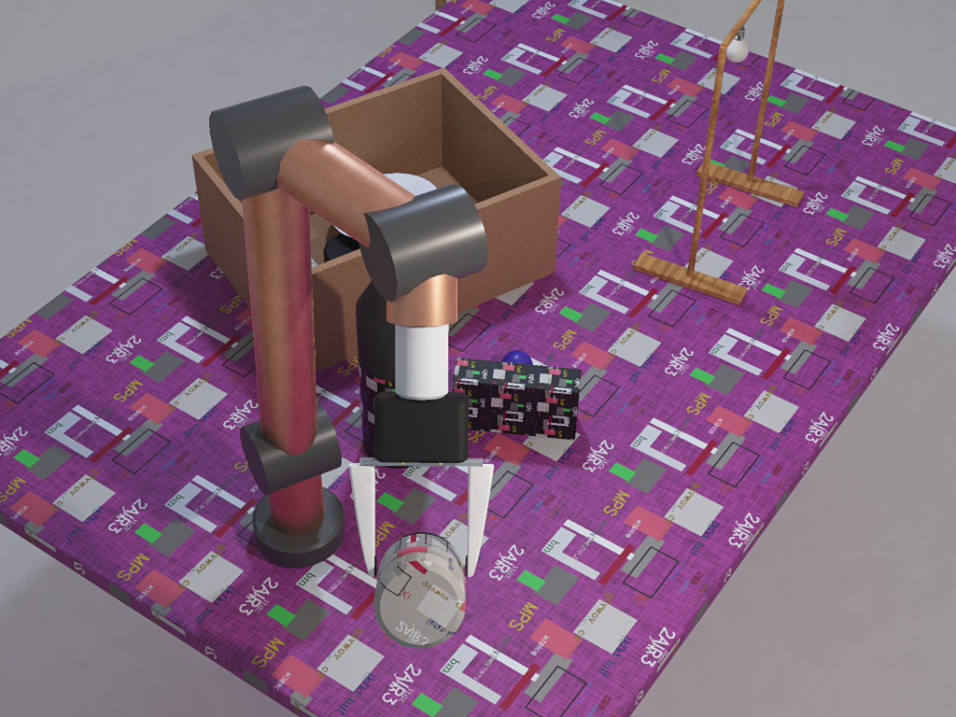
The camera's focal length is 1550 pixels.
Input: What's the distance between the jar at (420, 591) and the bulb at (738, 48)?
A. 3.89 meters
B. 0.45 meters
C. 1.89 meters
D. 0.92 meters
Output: D
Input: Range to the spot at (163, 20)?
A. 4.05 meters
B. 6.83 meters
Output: A
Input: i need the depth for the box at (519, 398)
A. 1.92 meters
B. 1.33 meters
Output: A
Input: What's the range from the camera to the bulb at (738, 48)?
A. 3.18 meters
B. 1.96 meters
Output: B
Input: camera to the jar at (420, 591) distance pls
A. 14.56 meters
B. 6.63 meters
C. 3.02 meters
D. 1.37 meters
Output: D
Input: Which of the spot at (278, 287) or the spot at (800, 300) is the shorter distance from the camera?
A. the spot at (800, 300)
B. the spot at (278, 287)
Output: B
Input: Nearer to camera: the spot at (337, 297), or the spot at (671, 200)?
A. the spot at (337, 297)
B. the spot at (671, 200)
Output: A
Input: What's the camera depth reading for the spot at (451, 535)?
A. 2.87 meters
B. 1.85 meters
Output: B
